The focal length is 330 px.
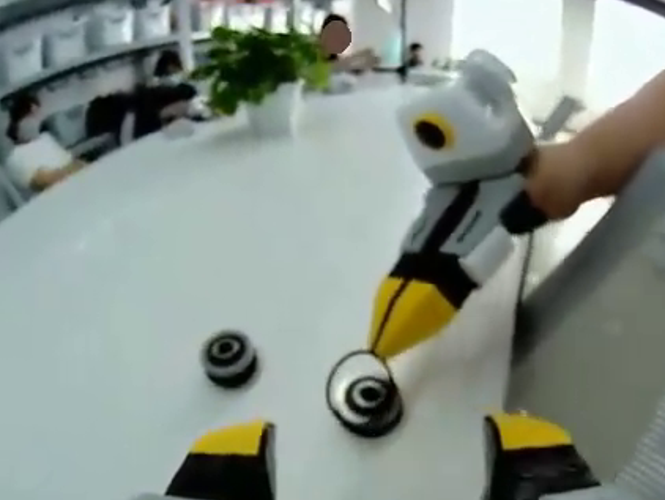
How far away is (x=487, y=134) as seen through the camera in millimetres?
168

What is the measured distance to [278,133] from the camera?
0.818m

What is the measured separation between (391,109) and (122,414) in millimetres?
1083

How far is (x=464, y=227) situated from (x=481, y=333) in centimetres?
11.2

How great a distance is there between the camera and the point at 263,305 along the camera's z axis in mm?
293

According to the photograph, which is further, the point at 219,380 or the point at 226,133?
the point at 226,133

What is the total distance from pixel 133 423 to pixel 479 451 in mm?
242

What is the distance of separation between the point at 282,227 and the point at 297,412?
0.247 m

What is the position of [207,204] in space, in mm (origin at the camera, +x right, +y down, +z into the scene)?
(-193, -71, 486)

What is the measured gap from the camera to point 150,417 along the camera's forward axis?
0.198 meters

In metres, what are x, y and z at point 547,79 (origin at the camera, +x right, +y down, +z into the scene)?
(3.102, -2.633, 3.778)

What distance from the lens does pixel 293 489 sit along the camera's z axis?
15.8 cm

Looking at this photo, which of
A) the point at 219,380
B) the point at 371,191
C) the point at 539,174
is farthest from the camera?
the point at 371,191

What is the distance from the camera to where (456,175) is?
0.209 m

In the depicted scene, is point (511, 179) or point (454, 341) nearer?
point (511, 179)

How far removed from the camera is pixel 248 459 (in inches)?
3.22

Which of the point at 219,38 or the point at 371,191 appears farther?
the point at 219,38

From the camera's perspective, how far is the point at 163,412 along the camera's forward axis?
202 mm

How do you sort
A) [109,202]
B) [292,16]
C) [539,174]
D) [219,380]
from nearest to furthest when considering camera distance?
1. [539,174]
2. [219,380]
3. [109,202]
4. [292,16]

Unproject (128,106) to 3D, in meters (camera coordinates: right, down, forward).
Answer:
(-1.289, -0.891, 1.665)

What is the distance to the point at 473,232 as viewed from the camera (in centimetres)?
17.3

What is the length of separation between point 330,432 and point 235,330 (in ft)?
0.402

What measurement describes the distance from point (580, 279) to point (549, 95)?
5298 millimetres
